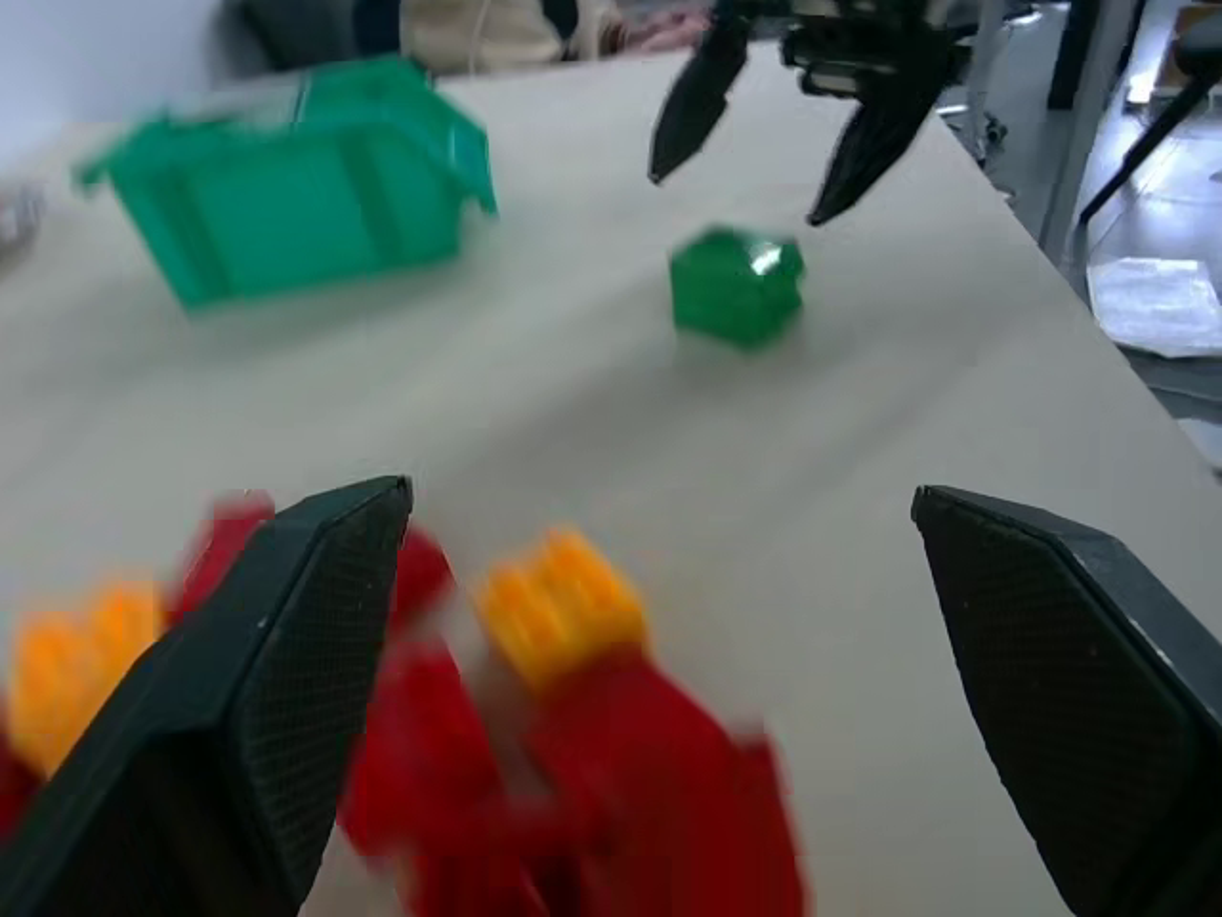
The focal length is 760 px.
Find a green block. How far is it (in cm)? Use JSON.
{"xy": [736, 277], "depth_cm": 30.1}
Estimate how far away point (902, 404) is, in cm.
26.1
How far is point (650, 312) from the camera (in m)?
0.345
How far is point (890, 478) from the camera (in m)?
0.230
